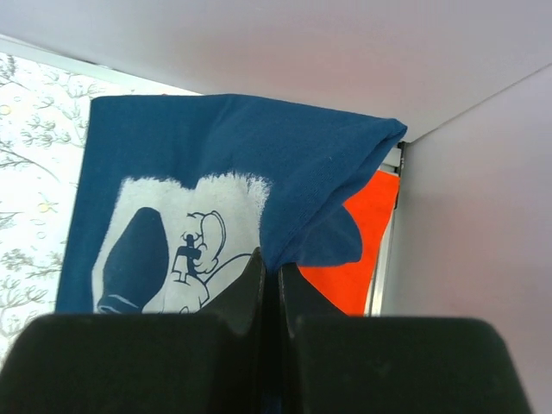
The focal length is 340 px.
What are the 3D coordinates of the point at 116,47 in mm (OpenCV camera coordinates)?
(-137, -140, 287)

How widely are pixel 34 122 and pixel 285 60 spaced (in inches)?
8.66

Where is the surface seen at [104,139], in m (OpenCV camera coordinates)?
(-0.122, -0.051, 0.240)

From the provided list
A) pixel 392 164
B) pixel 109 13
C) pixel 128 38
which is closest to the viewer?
pixel 109 13

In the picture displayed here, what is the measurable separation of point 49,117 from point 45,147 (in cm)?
2.7

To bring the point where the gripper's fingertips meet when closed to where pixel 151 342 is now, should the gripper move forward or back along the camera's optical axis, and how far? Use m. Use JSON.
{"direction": "back", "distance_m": 0.117}

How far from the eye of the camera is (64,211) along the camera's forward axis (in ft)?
0.928

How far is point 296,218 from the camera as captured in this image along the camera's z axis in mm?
124

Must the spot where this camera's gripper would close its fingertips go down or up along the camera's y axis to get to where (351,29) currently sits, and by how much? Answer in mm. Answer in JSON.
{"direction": "up", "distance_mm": 138}

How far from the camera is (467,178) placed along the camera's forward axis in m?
0.280

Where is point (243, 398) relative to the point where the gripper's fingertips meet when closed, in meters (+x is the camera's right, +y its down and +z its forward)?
(-0.004, 0.012, -0.093)

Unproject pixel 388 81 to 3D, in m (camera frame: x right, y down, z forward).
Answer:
(0.089, -0.103, 0.268)

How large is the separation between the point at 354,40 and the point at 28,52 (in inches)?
11.01

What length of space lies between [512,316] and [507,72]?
16.7 centimetres

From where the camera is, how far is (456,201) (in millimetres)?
286

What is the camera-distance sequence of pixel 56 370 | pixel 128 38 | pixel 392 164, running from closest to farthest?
pixel 56 370 → pixel 128 38 → pixel 392 164

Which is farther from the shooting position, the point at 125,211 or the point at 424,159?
the point at 424,159

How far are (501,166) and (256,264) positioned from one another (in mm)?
220

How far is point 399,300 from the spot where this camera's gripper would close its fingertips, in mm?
234

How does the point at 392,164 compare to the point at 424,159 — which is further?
the point at 392,164

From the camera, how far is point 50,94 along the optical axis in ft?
0.963

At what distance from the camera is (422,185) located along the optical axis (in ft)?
1.115

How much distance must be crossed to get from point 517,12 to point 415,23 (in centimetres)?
5.3

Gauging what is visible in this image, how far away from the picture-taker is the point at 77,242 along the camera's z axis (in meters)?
0.236

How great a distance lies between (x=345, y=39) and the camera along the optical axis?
229 mm

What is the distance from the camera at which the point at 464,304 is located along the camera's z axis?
256 millimetres
